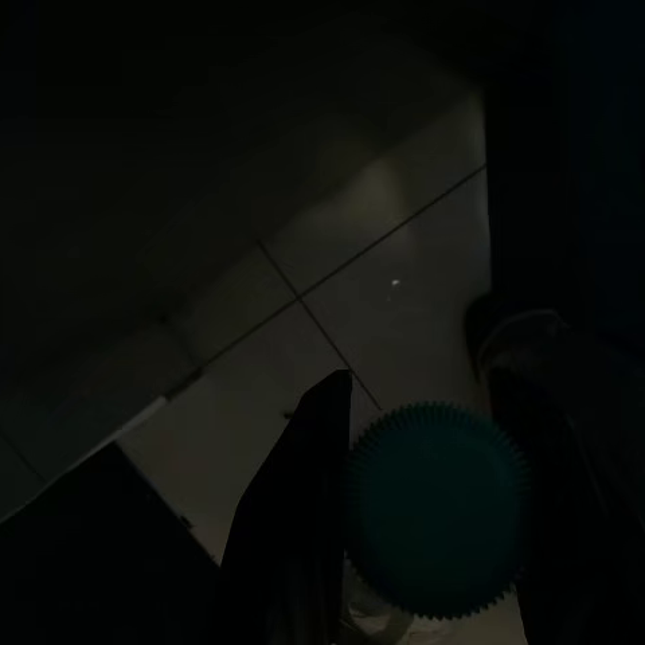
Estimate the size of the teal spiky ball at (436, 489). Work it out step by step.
Actual size ≈ 2.9 cm
Edges: (436, 405), (436, 617)
Size in the image = 617 − 405 = 212 px
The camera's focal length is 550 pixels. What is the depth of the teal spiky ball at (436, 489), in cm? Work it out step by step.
Depth = focal length × actual size / size in the image = 550 × 2.9 / 212 = 7.5 cm
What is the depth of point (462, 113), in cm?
58.6
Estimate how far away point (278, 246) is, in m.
0.62
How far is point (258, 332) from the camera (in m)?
0.65
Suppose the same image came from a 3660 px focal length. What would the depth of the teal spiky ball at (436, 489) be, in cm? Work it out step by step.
Depth = focal length × actual size / size in the image = 3660 × 2.9 / 212 = 50.1 cm
